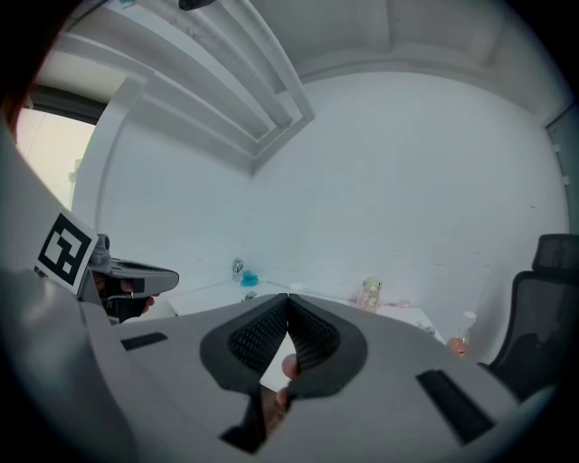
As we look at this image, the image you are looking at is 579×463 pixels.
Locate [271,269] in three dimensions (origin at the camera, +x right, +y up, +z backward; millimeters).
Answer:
(-123, -296, -948)

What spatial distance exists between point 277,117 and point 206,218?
888mm

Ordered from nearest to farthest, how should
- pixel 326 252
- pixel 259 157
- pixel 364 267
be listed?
1. pixel 364 267
2. pixel 326 252
3. pixel 259 157

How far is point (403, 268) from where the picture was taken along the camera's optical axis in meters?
0.587

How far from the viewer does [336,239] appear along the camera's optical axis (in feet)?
2.495

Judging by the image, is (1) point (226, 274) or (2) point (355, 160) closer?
(2) point (355, 160)

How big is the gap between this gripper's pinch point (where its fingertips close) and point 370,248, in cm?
72.6

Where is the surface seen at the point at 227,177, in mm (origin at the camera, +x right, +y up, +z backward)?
(-428, 355, -872)

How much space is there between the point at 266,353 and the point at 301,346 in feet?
0.083

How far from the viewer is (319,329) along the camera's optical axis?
66mm

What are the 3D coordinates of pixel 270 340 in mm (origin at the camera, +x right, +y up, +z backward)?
(-12, -75, -76)

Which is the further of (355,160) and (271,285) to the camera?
(271,285)

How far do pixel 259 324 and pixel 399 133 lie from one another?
108.1 centimetres

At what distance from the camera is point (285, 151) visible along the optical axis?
3.115 ft

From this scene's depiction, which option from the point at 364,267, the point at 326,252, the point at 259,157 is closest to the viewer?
the point at 364,267

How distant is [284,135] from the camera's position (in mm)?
963

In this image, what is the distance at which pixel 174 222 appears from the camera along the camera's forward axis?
0.584 metres

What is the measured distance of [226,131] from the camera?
0.817 meters

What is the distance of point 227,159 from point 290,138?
1.630 ft

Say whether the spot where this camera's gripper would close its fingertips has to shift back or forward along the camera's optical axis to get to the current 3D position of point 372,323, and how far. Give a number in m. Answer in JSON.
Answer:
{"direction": "back", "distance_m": 0.049}

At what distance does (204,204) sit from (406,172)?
1.186 metres

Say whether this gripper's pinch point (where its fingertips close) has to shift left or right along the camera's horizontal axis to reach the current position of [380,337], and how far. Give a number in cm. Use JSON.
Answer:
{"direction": "right", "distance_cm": 4.8}

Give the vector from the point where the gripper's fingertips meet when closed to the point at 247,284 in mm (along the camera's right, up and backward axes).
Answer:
(-272, -322, -752)

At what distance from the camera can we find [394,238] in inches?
24.33

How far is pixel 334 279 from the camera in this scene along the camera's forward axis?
75.4cm

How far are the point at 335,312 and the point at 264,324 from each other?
4.3 centimetres
